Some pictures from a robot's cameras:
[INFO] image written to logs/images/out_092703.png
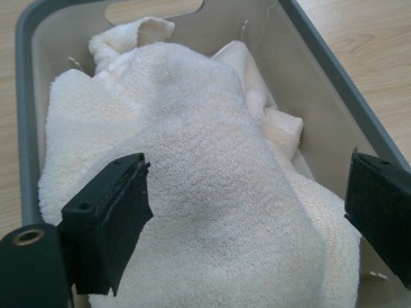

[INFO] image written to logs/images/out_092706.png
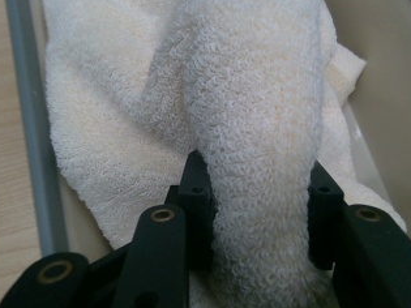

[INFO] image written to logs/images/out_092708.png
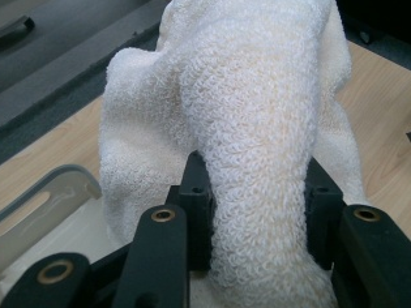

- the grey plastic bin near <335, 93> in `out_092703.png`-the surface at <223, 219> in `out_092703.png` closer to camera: surface at <223, 219> in `out_092703.png`
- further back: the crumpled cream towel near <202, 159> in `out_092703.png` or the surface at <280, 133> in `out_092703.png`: surface at <280, 133> in `out_092703.png`
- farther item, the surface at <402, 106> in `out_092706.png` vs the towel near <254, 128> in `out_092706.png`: surface at <402, 106> in `out_092706.png`
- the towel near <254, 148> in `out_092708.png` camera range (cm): 8.5
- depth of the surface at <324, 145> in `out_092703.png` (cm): 21.0
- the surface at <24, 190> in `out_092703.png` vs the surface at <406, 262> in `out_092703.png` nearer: surface at <406, 262> in `out_092703.png`
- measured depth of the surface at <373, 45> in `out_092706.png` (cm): 17.1
